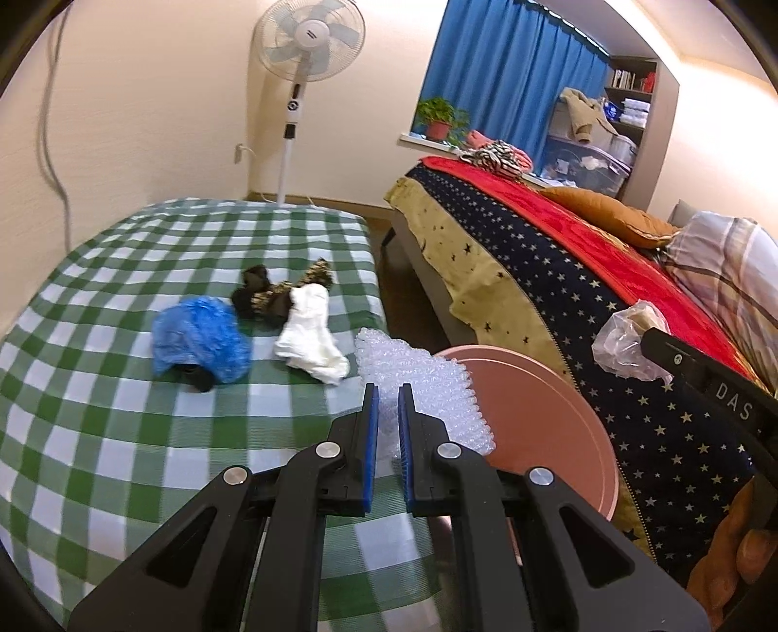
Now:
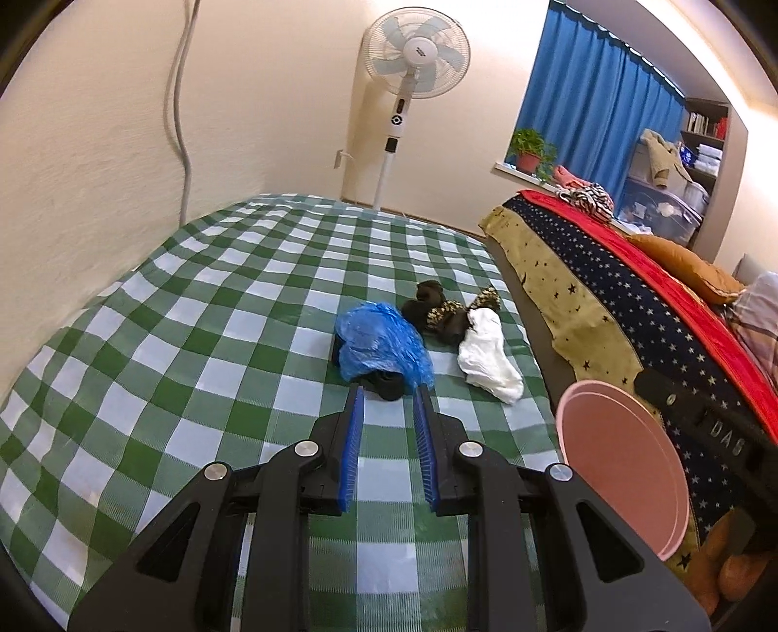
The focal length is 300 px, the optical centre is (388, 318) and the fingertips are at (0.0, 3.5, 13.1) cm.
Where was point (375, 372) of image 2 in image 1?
[175, 366]
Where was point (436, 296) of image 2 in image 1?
[257, 281]
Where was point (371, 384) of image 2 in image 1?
[186, 377]
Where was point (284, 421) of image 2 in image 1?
[119, 419]
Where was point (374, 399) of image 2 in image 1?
[190, 392]
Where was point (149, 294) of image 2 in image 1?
[36, 324]
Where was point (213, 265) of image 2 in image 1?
[86, 287]
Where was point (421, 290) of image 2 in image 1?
[245, 277]
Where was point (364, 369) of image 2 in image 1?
[166, 364]
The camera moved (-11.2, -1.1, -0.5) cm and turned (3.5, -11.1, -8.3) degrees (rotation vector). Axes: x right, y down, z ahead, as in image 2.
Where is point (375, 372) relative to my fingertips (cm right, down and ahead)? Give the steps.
Same point in image 1: (175, 366)
Lens distortion: too large to triangulate
Depth by eye ≈ 21.0 cm
Right of the camera = (x - centre x) * depth / focal length = (375 - 388) * 21.0 / 300 = -0.9 cm
Down from the camera = (y - centre y) * depth / focal length = (372 - 318) * 21.0 / 300 = 3.8 cm
Offset = (right, down, depth) - fingertips = (-0.9, 3.8, 21.0) - (0.0, 3.5, 13.1) = (-0.9, 0.3, 7.9) cm
Between the fingers? no
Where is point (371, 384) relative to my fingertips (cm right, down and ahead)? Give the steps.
Same point in image 1: (186, 377)
Lens distortion: too large to triangulate
Depth by eye ≈ 22.3 cm
Right of the camera = (x - centre x) * depth / focal length = (371 - 388) * 22.3 / 300 = -1.3 cm
Down from the camera = (y - centre y) * depth / focal length = (384 - 318) * 22.3 / 300 = 4.9 cm
Offset = (right, down, depth) - fingertips = (-1.3, 4.9, 22.3) - (0.0, 3.5, 13.1) = (-1.3, 1.4, 9.2) cm
Between the fingers? no
